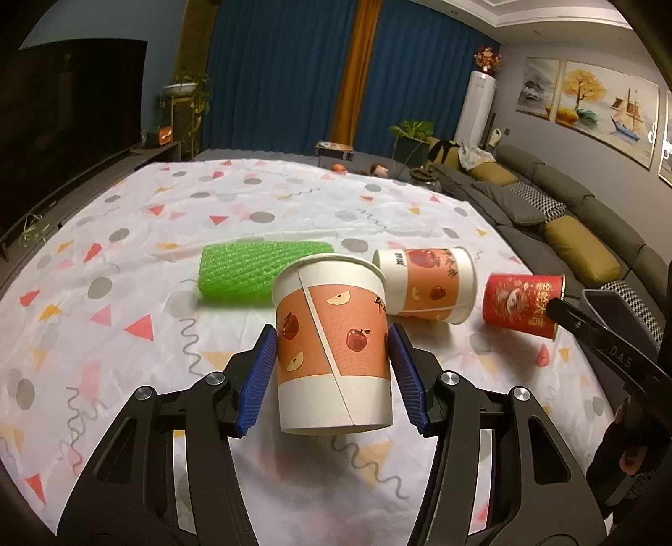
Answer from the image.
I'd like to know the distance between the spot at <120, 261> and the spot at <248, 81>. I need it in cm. About 314.1 cm.
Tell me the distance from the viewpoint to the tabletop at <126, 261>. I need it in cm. About 20.5 cm.
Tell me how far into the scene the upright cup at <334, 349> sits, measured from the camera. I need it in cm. About 9.9 cm.
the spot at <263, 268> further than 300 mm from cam No.
